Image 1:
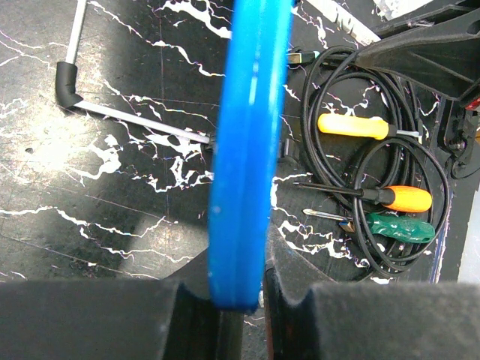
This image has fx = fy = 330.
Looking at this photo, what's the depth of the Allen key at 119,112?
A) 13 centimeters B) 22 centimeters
B) 22 centimeters
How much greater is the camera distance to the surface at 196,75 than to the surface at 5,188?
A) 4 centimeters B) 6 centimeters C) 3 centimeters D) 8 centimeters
B) 6 centimeters
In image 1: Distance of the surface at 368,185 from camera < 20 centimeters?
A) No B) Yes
A) No
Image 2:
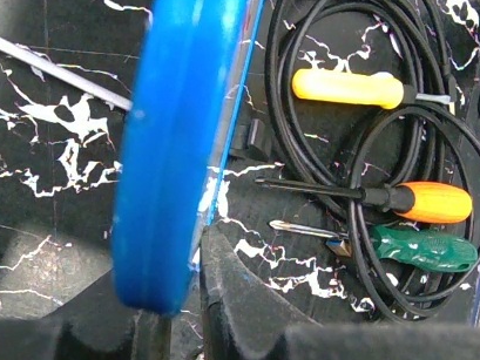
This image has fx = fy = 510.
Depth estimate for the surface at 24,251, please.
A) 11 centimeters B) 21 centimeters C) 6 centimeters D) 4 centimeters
B) 21 centimeters
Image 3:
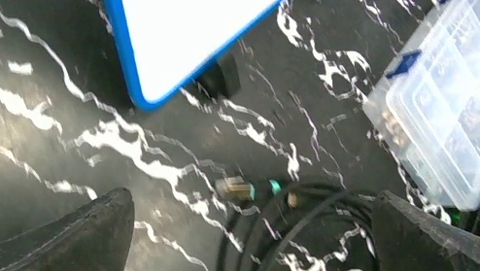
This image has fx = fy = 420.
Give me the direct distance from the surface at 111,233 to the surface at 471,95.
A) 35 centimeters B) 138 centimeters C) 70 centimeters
A) 35 centimeters
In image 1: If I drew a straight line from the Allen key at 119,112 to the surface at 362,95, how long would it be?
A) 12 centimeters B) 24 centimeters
B) 24 centimeters
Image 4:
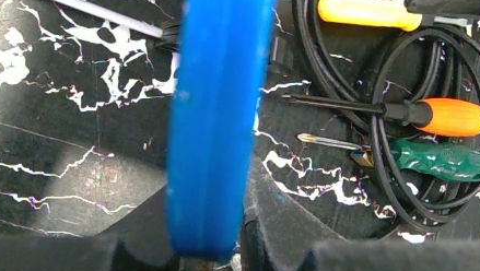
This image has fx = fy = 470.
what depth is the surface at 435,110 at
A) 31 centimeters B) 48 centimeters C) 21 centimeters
A) 31 centimeters
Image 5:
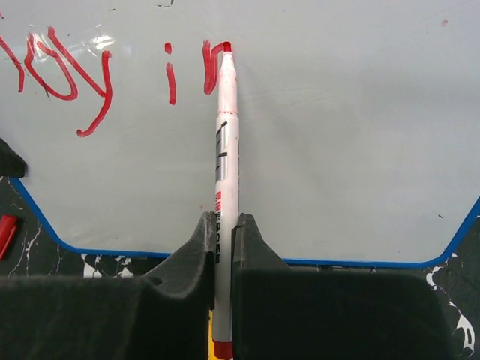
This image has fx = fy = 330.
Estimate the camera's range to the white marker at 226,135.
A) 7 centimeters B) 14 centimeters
B) 14 centimeters
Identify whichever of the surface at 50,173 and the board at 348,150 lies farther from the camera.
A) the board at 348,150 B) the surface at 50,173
B) the surface at 50,173
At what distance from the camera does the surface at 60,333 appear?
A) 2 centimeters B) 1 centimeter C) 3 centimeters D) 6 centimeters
C) 3 centimeters
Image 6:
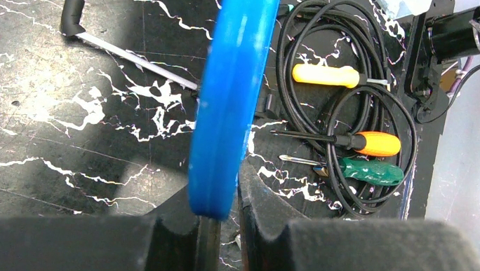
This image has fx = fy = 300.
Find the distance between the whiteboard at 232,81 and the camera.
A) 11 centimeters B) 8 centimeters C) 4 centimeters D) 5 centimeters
D) 5 centimeters
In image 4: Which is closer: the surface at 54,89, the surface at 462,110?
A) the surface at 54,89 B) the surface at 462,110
A) the surface at 54,89
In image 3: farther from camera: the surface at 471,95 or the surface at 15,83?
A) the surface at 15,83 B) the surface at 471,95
B) the surface at 471,95
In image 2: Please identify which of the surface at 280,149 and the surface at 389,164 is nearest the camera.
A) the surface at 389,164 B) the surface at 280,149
B) the surface at 280,149
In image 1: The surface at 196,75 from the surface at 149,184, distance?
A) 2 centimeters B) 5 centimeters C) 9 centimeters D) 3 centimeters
C) 9 centimeters
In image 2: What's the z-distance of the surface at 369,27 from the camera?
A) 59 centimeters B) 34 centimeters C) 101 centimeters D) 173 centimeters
B) 34 centimeters
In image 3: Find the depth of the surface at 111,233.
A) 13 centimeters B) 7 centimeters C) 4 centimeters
A) 13 centimeters
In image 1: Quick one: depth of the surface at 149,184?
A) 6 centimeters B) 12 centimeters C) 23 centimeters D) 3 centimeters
C) 23 centimeters
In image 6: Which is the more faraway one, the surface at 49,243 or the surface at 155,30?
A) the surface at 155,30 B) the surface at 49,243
A) the surface at 155,30
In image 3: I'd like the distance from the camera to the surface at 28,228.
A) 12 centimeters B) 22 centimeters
B) 22 centimeters
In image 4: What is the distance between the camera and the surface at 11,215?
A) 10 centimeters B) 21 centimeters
B) 21 centimeters
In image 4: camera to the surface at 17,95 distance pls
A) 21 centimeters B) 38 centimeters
A) 21 centimeters
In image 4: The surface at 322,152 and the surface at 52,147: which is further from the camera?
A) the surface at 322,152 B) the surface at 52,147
A) the surface at 322,152
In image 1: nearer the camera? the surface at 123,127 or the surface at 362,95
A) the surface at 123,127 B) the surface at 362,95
A) the surface at 123,127
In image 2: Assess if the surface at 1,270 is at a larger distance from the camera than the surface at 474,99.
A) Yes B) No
B) No
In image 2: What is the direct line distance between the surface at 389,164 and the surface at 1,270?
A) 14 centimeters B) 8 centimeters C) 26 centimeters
C) 26 centimeters
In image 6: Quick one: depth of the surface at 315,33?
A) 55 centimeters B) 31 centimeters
B) 31 centimeters
